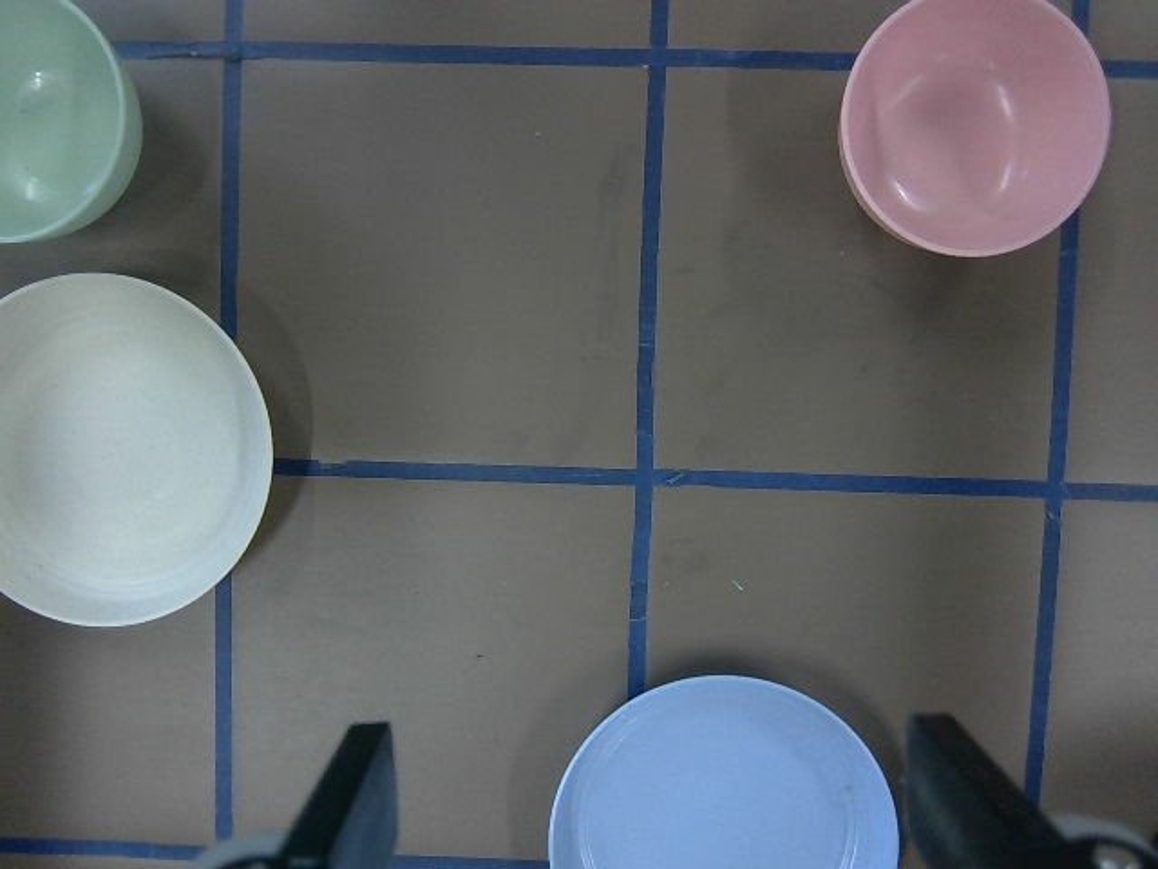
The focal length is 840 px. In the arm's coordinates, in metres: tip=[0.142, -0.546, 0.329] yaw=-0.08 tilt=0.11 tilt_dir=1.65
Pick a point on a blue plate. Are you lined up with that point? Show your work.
Blue plate: pixel (722, 773)
Going straight down, the gripper lands at: (617, 533)
Offset right in the image ~ 0.059 m
Offset up in the image ~ -0.145 m
Image right, in the arm's axes = (cos(yaw), sin(yaw)) = (cos(-0.08), sin(-0.08)) = (0.997, -0.080)
Image up, in the arm's axes = (-sin(yaw), cos(yaw)) = (0.080, 0.997)
Move = offset right * image right + offset up * image up = 0.059 * (0.997, -0.080) + (-0.145) * (0.080, 0.997) = (0.047, -0.149) m
New position = tip + move = (0.142, -0.546) + (0.047, -0.149) = (0.189, -0.695) m
Length of the move = sqrt(0.047**2 + (-0.149)**2) = 0.156 m
Lined up (within 0.02 m)? 0.156 >= 0.02, so no
